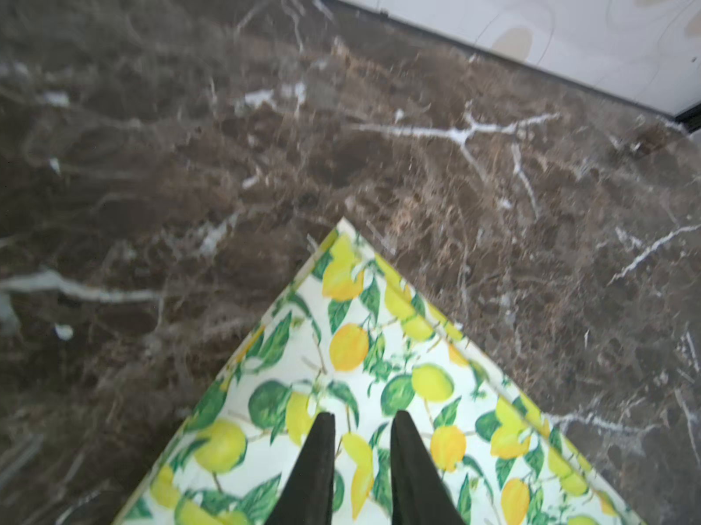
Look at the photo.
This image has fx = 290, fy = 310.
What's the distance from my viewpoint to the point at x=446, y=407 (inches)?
6.6 inches

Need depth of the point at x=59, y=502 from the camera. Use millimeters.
116 millimeters

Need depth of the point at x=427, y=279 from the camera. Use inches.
7.9 inches

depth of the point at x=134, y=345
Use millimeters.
136 millimeters

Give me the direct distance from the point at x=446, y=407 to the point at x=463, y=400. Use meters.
0.013 meters

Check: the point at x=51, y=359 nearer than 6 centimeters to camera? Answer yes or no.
no

